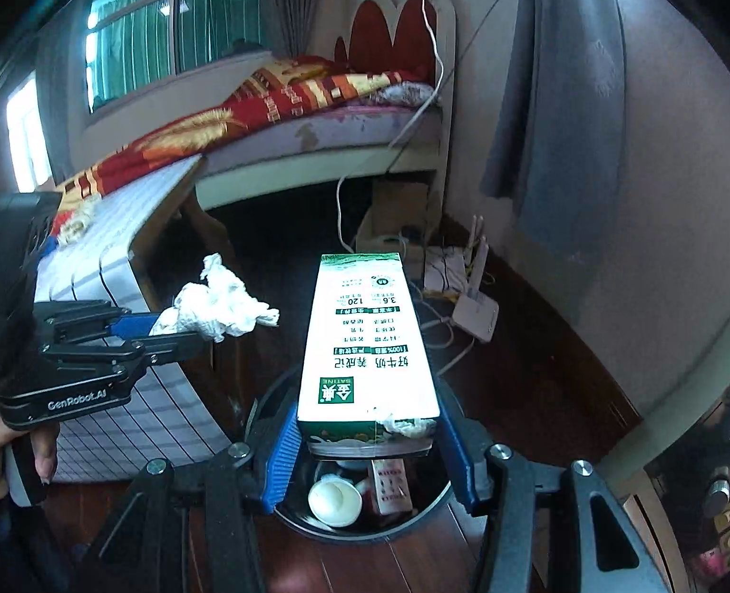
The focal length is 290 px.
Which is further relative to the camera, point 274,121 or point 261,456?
point 274,121

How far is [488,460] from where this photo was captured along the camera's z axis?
0.068m

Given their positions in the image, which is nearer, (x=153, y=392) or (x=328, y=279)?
(x=328, y=279)

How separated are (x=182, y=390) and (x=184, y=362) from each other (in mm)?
37

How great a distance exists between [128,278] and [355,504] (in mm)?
386

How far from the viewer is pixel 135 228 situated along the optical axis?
23.6 cm

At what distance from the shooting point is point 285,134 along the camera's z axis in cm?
68.0

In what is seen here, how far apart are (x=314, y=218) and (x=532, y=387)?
0.992 m

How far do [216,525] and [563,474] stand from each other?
0.310 ft

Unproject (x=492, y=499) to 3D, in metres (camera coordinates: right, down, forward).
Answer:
(0.034, 0.053, 0.057)

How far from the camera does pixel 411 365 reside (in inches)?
4.53

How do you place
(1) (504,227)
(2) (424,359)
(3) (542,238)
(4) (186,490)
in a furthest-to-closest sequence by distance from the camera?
(1) (504,227)
(3) (542,238)
(2) (424,359)
(4) (186,490)

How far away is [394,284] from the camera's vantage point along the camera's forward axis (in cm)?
16.0

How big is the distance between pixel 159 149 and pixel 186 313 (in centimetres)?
70.6

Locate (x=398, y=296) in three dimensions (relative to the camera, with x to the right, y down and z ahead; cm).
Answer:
(1.7, 0.0, 15.1)

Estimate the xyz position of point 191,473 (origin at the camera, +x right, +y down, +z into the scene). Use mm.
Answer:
(-52, 51, 64)

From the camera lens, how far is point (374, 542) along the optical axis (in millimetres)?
186

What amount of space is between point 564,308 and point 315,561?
76.7cm

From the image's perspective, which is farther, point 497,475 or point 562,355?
point 562,355

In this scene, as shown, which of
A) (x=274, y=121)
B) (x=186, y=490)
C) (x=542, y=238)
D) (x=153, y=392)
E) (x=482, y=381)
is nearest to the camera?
(x=186, y=490)

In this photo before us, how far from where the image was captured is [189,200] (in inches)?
23.12

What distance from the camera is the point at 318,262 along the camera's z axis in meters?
0.945

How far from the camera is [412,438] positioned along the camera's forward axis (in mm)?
102
